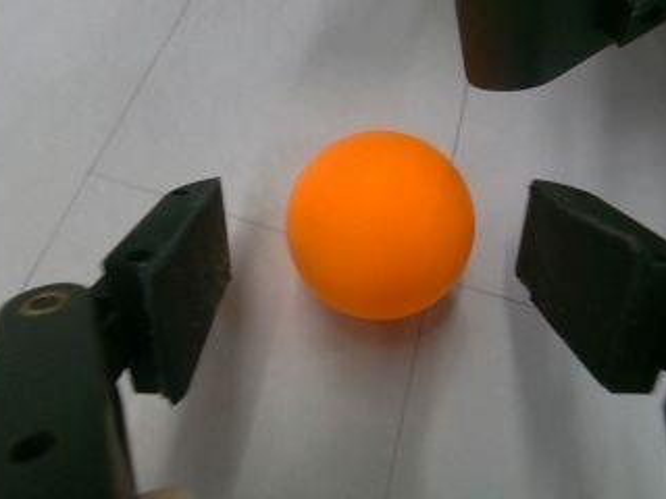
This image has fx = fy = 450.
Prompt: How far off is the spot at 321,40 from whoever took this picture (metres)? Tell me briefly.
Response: The spot at 321,40 has a depth from the camera of 0.145 metres.

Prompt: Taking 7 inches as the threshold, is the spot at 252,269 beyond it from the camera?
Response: No

